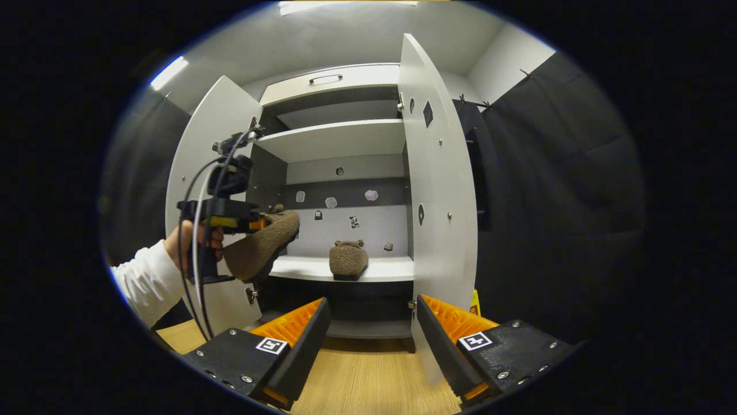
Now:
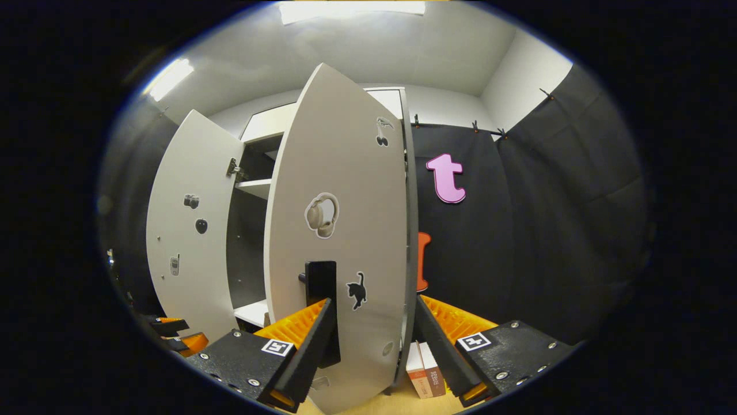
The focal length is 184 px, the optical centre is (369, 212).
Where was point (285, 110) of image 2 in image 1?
[297, 80]
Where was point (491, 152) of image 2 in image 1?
[477, 120]
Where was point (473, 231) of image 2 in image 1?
hidden
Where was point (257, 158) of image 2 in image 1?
[272, 119]
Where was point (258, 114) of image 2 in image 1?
[271, 85]
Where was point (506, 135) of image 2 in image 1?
[491, 107]
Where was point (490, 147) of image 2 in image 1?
[477, 117]
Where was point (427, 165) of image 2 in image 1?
hidden
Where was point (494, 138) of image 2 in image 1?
[480, 109]
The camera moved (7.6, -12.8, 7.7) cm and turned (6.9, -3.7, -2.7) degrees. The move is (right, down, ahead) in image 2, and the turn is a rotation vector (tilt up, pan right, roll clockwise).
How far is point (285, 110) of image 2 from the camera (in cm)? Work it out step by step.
Same point in image 1: (297, 80)
Lens distortion: too large to triangulate
Depth ~ 45.2 cm
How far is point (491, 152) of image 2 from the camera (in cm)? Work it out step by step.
Same point in image 1: (477, 120)
Lens distortion: too large to triangulate
Depth ~ 79.1 cm
